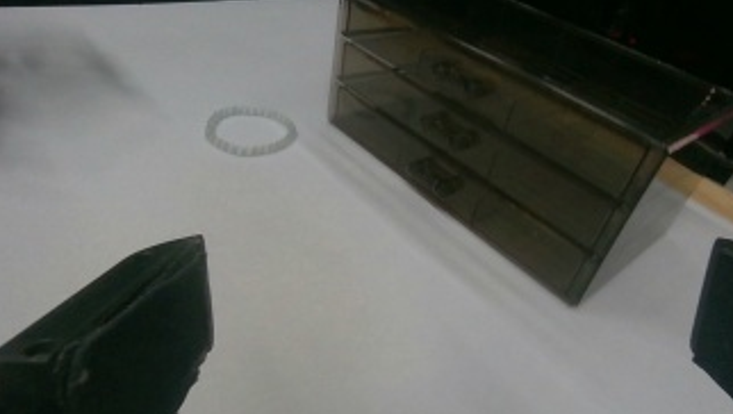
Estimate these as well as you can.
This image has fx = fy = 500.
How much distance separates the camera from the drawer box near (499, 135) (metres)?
0.274 m
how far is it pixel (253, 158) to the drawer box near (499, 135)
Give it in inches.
6.5 in
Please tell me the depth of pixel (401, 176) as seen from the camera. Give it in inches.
13.6 in
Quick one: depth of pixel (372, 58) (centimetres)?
33.6 cm
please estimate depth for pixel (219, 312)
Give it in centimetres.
23.8 cm
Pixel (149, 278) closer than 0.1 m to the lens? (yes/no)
Yes
